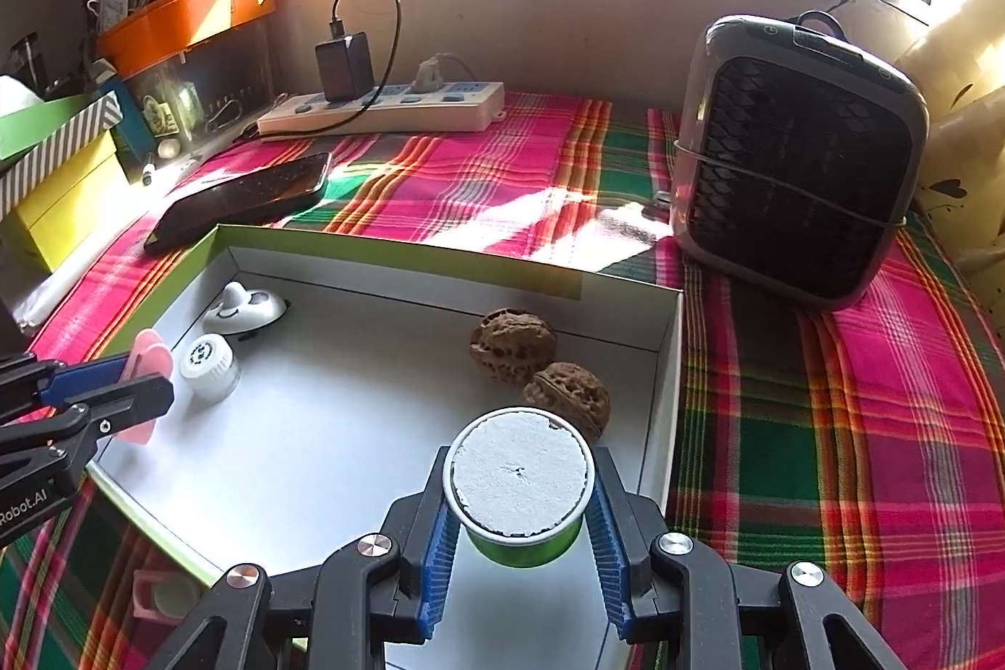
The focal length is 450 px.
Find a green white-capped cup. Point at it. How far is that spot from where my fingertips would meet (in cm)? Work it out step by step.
Where the fingertips would meet: at (522, 470), depth: about 12.9 cm
Green white-capped cup: at (531, 533), depth: about 8.7 cm
Ahead = object depth - fingertip depth = 8.7 - 12.9 = -4.2 cm
Right of the fingertips: about 0.2 cm
Down from the fingertips: about 0.2 cm
Straight-line distance = sqrt(ahead^2 + right^2 + down^2) = sqrt((-4.2)^2 + 0.2^2 + 0.2^2) = 4.2 cm
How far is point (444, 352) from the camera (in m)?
0.180
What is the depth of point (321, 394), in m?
0.168
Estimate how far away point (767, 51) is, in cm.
12.8
